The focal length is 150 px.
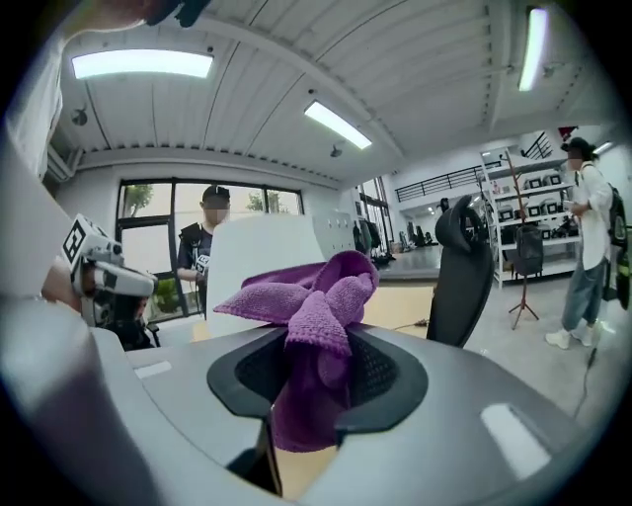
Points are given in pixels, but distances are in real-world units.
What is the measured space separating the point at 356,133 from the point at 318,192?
1.884 meters

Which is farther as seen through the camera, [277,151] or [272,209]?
[272,209]

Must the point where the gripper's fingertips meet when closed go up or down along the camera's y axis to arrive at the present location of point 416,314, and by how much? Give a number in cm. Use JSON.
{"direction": "down", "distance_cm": 20.6}

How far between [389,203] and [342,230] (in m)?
3.394

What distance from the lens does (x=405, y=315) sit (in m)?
0.518

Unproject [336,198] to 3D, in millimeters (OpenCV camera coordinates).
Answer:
(483, -1398, 3912)

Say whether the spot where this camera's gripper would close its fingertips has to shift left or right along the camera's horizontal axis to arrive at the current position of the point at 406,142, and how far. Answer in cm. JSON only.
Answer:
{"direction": "right", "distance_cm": 173.9}

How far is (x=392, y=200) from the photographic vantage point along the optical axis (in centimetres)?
525.2

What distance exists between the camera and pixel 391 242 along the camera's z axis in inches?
211.83

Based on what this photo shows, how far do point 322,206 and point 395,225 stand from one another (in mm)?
3415

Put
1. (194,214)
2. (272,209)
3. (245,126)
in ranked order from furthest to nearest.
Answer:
1. (272,209)
2. (194,214)
3. (245,126)

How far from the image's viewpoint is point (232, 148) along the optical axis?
6.358 ft

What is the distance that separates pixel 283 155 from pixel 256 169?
57.3 centimetres

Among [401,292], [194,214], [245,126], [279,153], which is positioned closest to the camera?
[401,292]

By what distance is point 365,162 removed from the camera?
3.079 meters

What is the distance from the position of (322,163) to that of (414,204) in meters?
3.999

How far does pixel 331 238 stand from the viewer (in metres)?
2.946

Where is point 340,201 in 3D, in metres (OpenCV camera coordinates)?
(0.605, -1.349, 4.010)

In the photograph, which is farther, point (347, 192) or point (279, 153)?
point (347, 192)

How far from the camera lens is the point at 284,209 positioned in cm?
320.1

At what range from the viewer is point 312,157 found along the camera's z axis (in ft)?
8.844

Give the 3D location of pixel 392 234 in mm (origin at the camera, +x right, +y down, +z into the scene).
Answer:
(2861, -570, 5389)

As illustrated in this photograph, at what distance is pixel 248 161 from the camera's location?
2.257 metres

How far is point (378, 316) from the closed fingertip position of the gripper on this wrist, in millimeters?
578

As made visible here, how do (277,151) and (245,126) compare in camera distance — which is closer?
(245,126)

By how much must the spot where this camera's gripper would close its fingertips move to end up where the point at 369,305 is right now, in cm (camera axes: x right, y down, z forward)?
(26.4, 23.0, 59.0)

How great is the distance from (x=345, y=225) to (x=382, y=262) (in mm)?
1815
